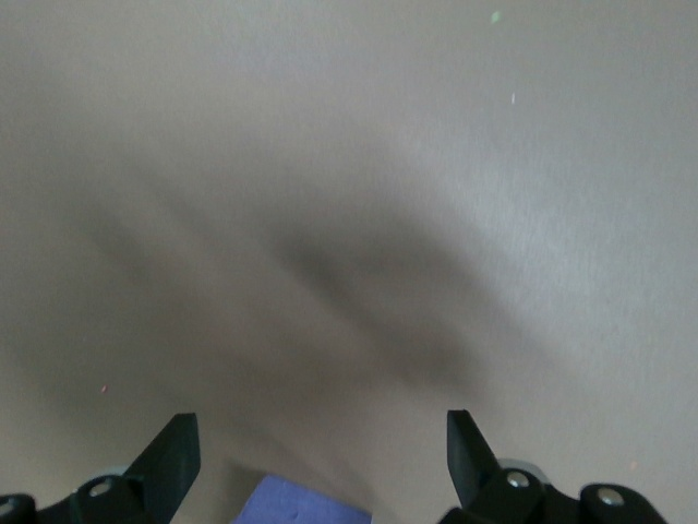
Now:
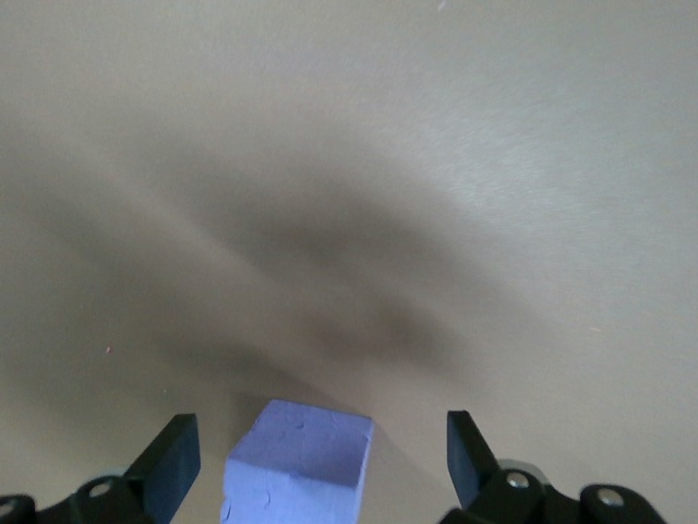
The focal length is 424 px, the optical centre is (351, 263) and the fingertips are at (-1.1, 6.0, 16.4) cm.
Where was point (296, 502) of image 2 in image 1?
out of view
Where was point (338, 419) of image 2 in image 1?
[335, 511]
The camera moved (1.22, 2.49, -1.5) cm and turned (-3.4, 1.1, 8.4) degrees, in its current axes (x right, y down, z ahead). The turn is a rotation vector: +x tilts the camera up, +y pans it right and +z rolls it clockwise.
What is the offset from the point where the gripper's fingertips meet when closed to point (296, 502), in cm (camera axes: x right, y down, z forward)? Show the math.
In image 1: out of view, so can't triangulate
Depth by eye ≈ 18.1 cm
Right of the camera = (x − centre x) × depth / focal length = (296 − 351) × 18.1 / 424 = -2.3 cm
Down from the camera = (y − centre y) × depth / focal length = (502 − 263) × 18.1 / 424 = 10.2 cm
Offset = (right, down, depth) − fingertips = (-2.3, 10.2, 18.1) − (-1.1, 6.0, 16.4) = (-1.2, 4.2, 1.7) cm
Would closing now pinch that exact spot? no
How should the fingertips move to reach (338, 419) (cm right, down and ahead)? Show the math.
In image 1: (335, 511)
Lens distortion: small
Corrected for the turn = (335, 511) rotated by (3.4, -1.1, -8.4) degrees = (361, 479)
Shift in y = 479 − 419 = 60 px
Pixels from centre = 479 − 263 = 216 px
Depth = (focal length × move down − pixels from centre × move ahead) / shift = (424 × 2.49 − 216 × (-1.5)) / 60 = (1055.76 − (-324)) / 60 = 1379.76 / 60 = 23.0 cm
Right of the camera = (x − centre x) × depth / focal length = (338 − 351) × 23.0 / 424 = -0.7 cm
Down from the camera = (y − centre y) × depth / focal length = (419 − 263) × 23.0 / 424 = 8.5 cm
Offset = (right, down, depth) − fingertips = (-0.7, 8.5, 23.0) − (-1.1, 6.0, 16.4) = (0.4, 2.5, 6.6) cm
Would closing now pinch that exact spot? no
